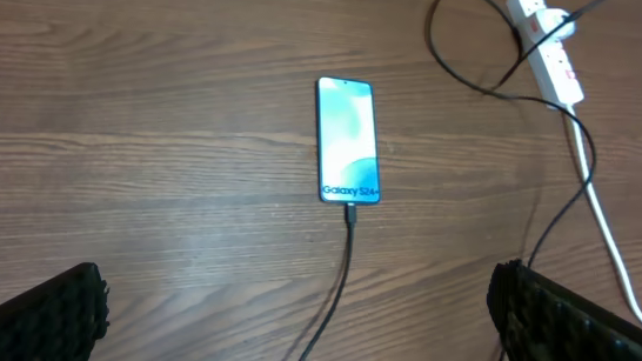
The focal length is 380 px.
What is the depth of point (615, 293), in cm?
53.3
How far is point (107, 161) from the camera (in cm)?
38.1
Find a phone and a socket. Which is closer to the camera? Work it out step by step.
Phone: pixel (349, 162), depth ≈ 45.5 cm
Socket: pixel (557, 82), depth ≈ 58.9 cm
Depths: 45.5 < 58.9
Closer: phone
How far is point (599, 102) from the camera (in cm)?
64.7
